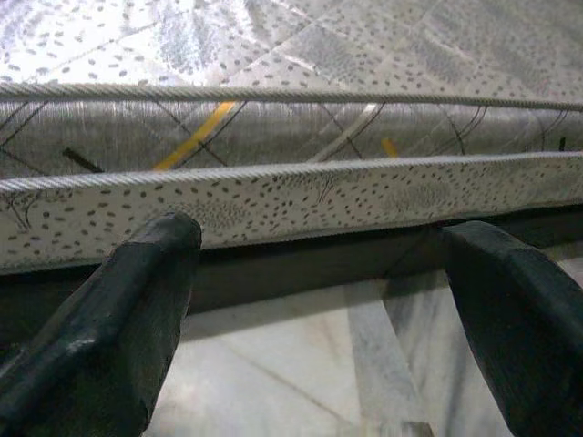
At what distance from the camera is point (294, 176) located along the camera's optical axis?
38.5 centimetres

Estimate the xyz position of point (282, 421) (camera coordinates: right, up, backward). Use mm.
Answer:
(-15, -324, -575)

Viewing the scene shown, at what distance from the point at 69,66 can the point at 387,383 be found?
659mm

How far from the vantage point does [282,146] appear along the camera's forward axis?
35.7 centimetres

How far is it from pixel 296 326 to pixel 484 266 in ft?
2.039

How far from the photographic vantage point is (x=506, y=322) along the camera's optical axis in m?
0.072

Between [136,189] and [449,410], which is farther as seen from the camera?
[449,410]

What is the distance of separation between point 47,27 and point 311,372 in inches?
22.96

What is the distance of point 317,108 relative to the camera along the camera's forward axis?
0.357 m

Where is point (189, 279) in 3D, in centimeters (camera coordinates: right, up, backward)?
(-2.6, -1.7, -9.4)

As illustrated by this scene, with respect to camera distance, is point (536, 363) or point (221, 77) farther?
point (221, 77)

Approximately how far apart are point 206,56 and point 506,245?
1.110 ft

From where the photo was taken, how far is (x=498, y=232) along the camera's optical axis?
8.7cm

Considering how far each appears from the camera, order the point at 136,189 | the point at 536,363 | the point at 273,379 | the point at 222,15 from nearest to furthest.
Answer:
the point at 536,363, the point at 136,189, the point at 222,15, the point at 273,379

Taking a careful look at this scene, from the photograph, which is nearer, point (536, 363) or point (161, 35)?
point (536, 363)

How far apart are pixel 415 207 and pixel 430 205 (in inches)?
1.09

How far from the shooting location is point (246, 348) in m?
0.624

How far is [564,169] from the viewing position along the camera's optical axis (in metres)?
0.579

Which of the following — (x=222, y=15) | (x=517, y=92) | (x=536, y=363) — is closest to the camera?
(x=536, y=363)

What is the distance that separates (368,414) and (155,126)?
1.881 feet

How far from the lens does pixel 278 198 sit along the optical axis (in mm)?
408

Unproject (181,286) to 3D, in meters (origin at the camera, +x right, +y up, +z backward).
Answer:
(-0.026, -0.017, -0.085)

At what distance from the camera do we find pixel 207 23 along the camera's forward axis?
15.36 inches
